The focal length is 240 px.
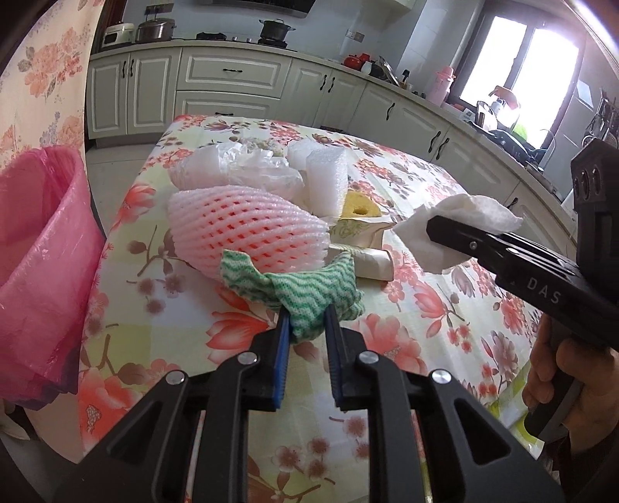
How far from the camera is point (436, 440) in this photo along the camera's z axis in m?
0.045

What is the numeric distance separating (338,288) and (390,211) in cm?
25.0

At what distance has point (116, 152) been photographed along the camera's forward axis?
117.7 cm

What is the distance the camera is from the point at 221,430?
0.150 feet

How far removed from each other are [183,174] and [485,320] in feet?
1.306

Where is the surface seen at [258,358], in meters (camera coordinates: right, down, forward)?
(-0.017, 0.036, 0.077)

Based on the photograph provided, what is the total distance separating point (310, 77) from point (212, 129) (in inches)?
53.39

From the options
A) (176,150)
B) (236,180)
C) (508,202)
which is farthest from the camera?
(508,202)

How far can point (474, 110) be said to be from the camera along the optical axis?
1.213 metres

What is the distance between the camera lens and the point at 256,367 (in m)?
0.075

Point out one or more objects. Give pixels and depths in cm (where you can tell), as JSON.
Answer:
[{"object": "green-and-white wavy cloth", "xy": [310, 290], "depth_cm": 11.8}, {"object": "pink liner", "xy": [39, 240]}, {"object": "yellow sponge", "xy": [362, 207], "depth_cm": 25.8}, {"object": "pink foam fruit net", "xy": [248, 228]}]

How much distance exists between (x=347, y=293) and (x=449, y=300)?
0.641 ft

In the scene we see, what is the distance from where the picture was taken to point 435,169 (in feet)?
2.051

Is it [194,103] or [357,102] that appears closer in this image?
[194,103]

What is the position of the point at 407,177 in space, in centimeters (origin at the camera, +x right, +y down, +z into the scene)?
(21.5, -16.8, 46.9)

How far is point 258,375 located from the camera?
73 millimetres

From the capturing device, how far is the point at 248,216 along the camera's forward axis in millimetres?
140

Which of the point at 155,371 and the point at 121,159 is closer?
the point at 155,371
